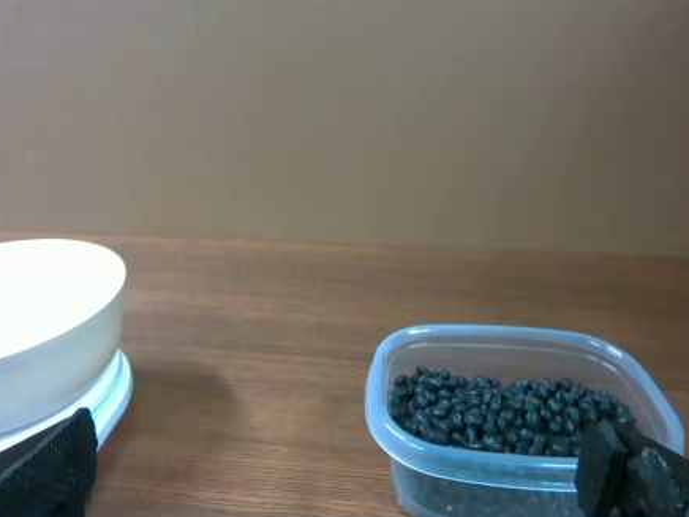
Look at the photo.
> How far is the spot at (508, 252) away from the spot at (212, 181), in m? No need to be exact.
0.37 meters
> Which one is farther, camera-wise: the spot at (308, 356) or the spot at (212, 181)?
the spot at (212, 181)
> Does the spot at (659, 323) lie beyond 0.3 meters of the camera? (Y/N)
Y
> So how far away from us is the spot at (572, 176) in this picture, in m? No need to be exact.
0.58 meters
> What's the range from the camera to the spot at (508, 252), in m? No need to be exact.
0.62 meters
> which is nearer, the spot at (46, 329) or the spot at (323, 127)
the spot at (46, 329)
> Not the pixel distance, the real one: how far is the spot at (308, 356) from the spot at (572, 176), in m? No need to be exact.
0.37 meters
